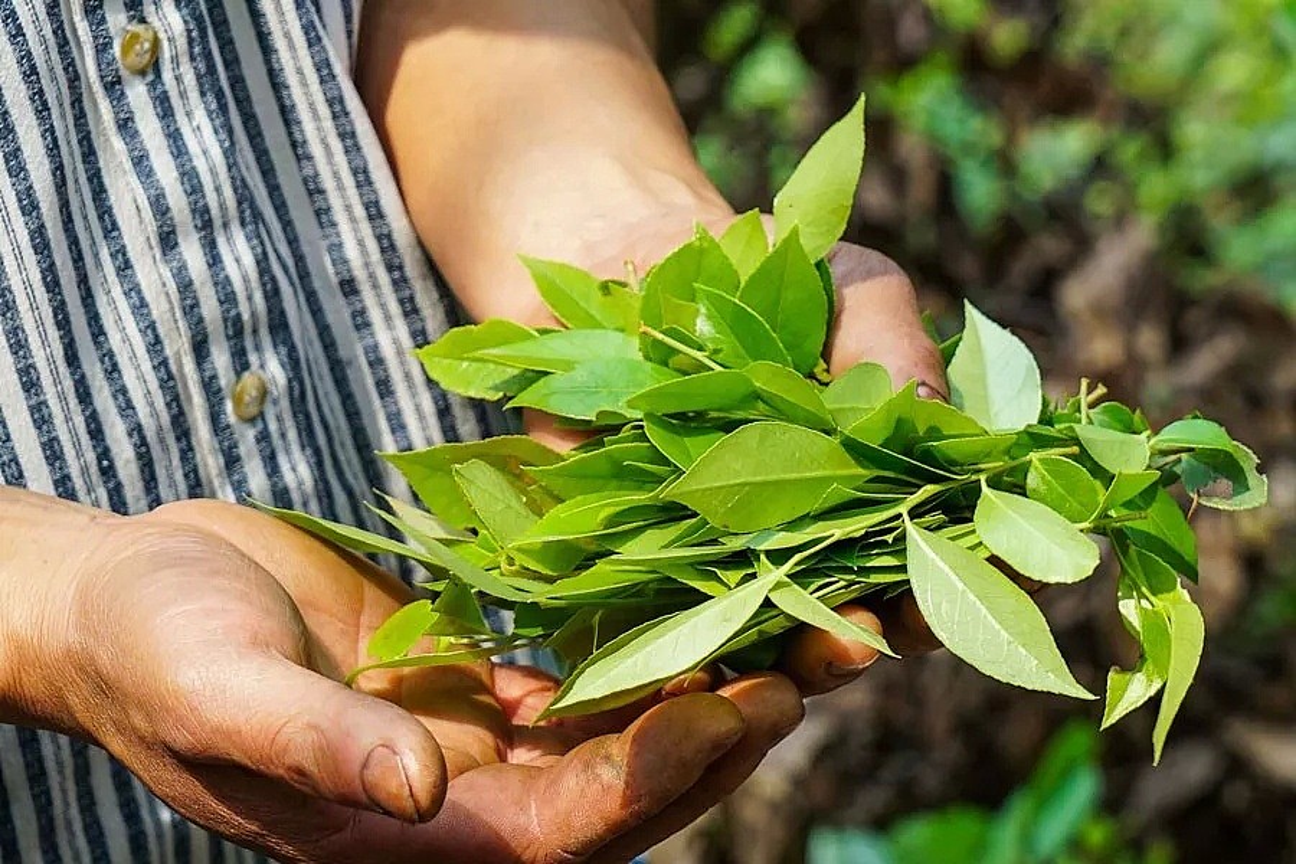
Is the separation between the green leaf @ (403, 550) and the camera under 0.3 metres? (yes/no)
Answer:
no
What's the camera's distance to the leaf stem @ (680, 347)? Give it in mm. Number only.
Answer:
619
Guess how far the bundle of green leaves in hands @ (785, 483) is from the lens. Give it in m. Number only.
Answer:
0.582
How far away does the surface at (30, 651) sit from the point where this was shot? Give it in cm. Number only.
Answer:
56.8
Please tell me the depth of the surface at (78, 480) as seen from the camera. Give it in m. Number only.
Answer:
0.627
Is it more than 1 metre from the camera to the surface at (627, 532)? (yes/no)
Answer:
no
